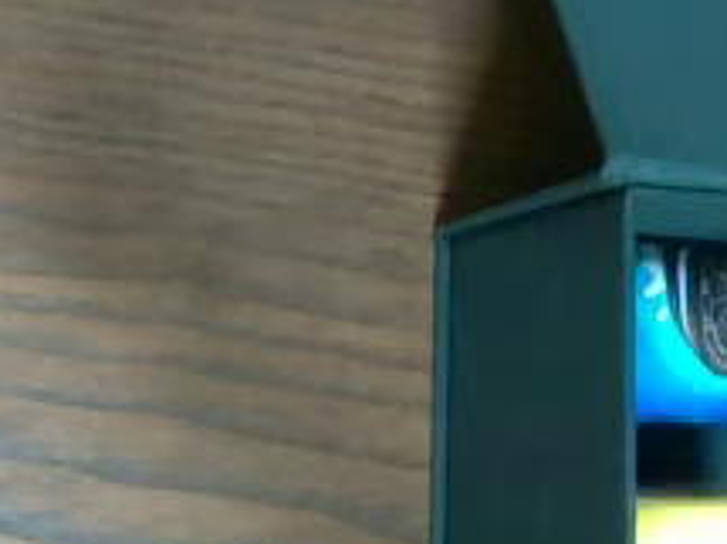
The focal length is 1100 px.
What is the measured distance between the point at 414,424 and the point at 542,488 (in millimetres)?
53

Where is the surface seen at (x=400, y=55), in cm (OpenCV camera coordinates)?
(0.9, -5.8, 29.5)

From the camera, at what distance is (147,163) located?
26.8 cm

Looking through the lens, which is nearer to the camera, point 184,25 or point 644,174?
point 644,174

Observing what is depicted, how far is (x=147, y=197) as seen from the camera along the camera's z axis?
0.267 meters

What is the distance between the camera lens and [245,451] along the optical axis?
0.271 meters

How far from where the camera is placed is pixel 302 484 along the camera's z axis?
0.905 ft

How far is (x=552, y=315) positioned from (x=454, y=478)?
0.187 feet

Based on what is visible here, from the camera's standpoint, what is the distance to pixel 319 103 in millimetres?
285

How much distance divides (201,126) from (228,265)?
0.036 m

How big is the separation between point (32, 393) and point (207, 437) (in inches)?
1.74

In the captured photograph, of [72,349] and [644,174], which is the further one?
[72,349]

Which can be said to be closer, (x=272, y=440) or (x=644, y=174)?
(x=644, y=174)

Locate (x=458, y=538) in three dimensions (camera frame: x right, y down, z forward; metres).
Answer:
(0.021, 0.064, 0.273)

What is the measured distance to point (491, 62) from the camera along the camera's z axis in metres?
0.304

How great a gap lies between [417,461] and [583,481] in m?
0.067

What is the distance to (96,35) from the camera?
0.873 feet

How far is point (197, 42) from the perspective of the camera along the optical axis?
0.275 meters

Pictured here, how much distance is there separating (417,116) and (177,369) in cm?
9.3

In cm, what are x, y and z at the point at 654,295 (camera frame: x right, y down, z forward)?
(6.4, 0.5, 26.0)

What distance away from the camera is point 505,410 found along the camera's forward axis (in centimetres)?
25.7
